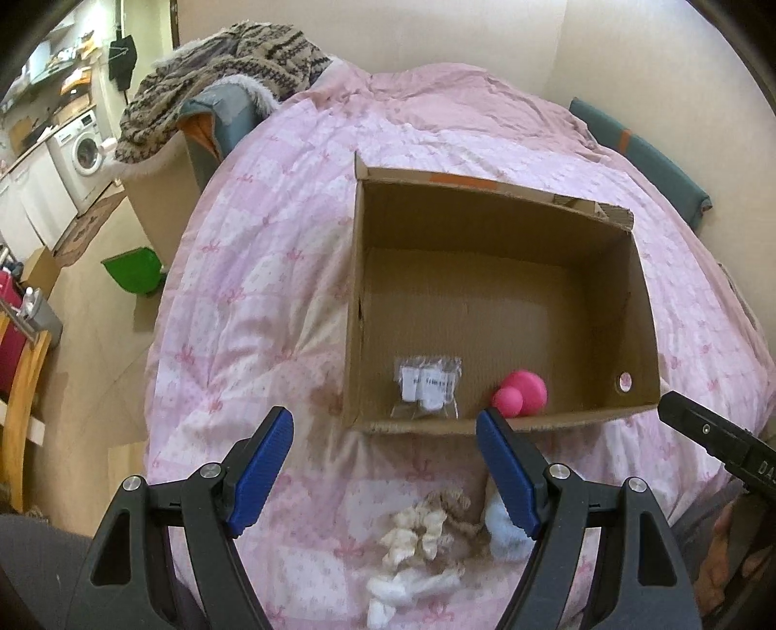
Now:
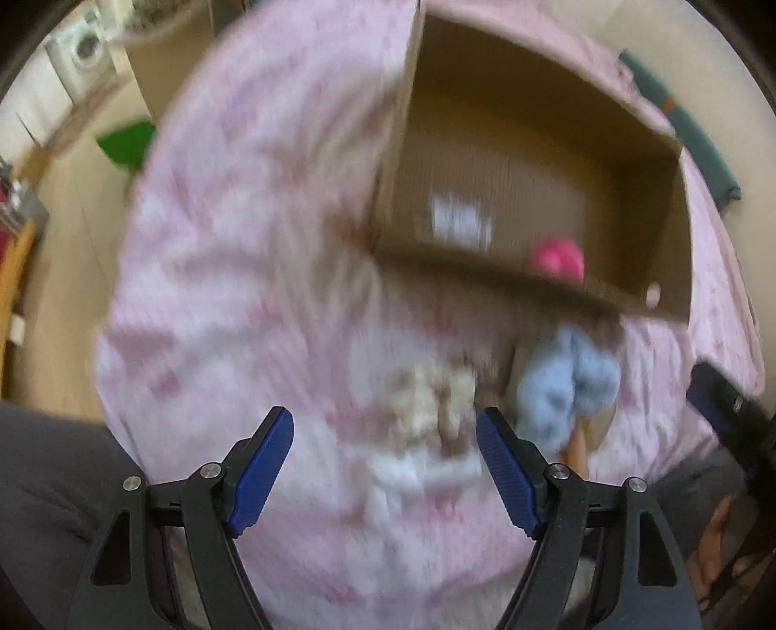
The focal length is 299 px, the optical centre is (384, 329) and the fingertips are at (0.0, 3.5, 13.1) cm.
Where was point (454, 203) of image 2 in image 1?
[419, 366]
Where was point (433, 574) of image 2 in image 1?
out of view
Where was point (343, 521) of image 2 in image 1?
[352, 624]
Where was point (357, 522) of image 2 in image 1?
[363, 625]
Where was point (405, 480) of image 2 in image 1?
[395, 594]
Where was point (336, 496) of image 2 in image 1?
[346, 607]
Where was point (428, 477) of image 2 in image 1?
[415, 590]
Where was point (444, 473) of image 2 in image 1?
[427, 586]
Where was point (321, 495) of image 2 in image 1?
[334, 607]
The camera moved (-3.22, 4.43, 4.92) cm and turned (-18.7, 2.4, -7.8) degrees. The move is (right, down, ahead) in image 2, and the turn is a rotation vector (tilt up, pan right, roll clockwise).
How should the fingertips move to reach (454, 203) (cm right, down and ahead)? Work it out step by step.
Match in image 1: (419, 366)
Lens distortion: too large to triangulate
Depth: about 22.5 cm
Right of the camera: about 5.7 cm
Down from the camera: about -10.4 cm
From the fingertips = (right, down, depth) - fingertips = (5.7, -10.4, 22.5) - (0.0, 3.5, 13.1) = (5.7, -13.9, 9.4) cm
Between the fingers? no
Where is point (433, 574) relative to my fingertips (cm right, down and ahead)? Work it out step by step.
Match in image 1: out of view, so can't triangulate
Depth: about 13.9 cm
Right of the camera: about 3.1 cm
Down from the camera: about 15.3 cm
From the fingertips = (right, down, depth) - fingertips = (3.1, 15.3, 13.9) - (0.0, 3.5, 13.1) = (3.1, 11.8, 0.8) cm
Between the fingers? no
